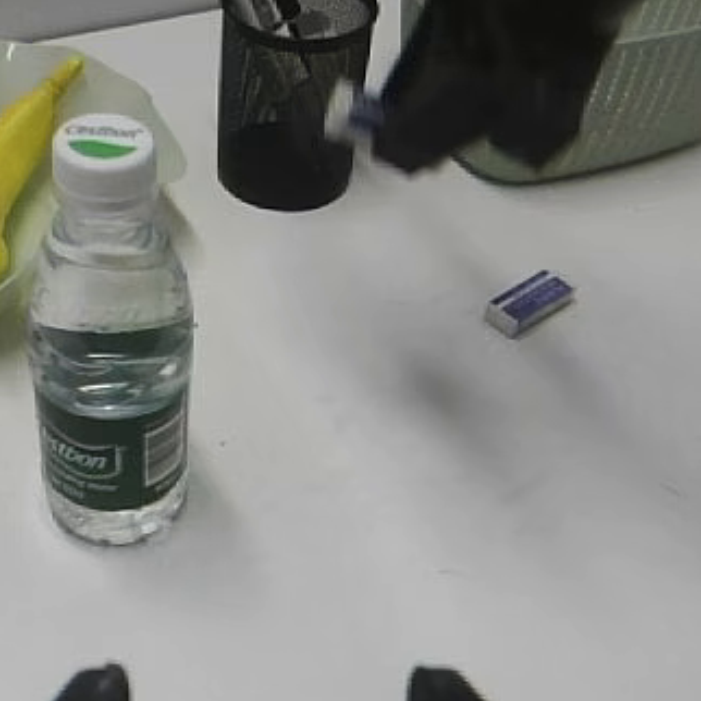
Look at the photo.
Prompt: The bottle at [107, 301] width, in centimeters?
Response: About 5.5 centimeters.

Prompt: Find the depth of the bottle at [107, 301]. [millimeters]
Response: 344 millimeters from the camera.

